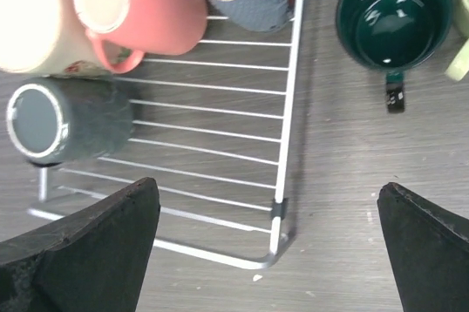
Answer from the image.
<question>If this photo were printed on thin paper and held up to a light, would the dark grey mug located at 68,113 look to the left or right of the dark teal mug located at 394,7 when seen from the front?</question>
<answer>Left</answer>
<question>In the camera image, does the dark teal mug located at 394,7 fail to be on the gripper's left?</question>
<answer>Yes</answer>
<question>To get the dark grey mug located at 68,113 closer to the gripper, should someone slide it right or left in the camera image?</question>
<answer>Right</answer>
